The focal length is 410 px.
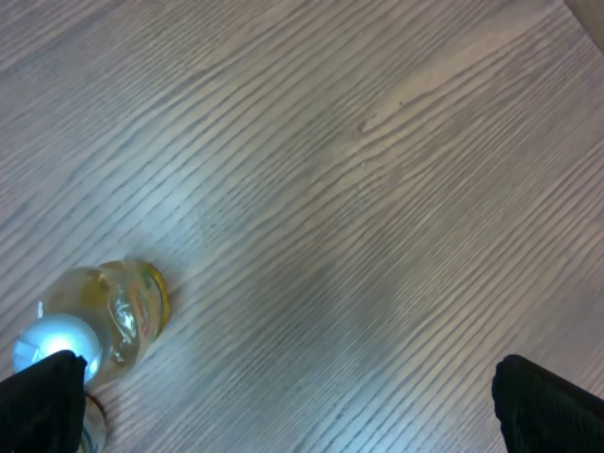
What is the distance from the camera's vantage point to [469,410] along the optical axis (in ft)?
1.185

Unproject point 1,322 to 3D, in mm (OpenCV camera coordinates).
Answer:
(-220, 70, 295)

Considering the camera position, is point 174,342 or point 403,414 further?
point 403,414

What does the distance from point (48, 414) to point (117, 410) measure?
263 millimetres

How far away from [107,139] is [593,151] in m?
0.447

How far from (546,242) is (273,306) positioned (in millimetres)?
265

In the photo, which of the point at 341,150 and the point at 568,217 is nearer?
the point at 341,150

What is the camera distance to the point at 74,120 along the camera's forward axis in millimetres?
311

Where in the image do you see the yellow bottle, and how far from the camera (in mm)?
[102,313], 180 mm

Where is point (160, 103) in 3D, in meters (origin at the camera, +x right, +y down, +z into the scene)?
(-0.113, -0.098, 0.324)

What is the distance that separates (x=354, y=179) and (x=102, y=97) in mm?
213

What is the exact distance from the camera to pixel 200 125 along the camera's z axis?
1.081ft

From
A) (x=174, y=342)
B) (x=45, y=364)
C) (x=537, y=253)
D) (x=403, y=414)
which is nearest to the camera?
(x=45, y=364)

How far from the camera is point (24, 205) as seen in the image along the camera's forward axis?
0.302m

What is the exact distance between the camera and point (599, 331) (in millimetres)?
391

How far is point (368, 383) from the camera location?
0.345 meters

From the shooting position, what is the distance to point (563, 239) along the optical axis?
38.8 cm

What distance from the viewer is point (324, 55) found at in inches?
13.86
